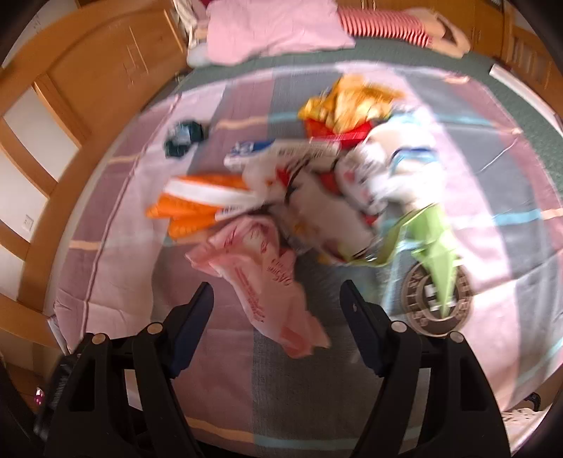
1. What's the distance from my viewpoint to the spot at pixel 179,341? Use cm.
Its depth is about 6.6 cm.
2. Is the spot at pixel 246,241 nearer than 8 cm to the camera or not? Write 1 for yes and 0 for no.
0
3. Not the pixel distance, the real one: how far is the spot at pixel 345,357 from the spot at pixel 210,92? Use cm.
About 57.7 cm.
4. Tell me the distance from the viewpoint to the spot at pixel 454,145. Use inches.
Estimated at 8.8 in.
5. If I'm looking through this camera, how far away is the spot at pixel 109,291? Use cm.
Roughly 22.1 cm.
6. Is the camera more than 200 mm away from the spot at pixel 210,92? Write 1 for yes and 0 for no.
1
